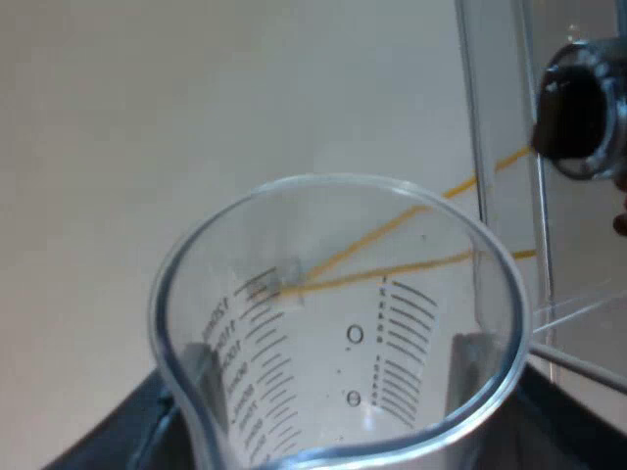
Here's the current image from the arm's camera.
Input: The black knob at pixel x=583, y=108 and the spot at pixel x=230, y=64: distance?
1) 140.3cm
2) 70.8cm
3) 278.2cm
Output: 2)
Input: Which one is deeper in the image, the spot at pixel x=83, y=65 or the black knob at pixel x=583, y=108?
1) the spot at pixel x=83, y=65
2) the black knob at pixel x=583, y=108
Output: 1)
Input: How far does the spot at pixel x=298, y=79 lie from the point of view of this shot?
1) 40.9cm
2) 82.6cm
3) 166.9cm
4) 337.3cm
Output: 2)
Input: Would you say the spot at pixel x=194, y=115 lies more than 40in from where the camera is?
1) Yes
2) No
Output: 2)
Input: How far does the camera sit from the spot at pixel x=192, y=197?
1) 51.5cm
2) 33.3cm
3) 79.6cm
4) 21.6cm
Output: 3)
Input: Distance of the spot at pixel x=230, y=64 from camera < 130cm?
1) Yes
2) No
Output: 1)
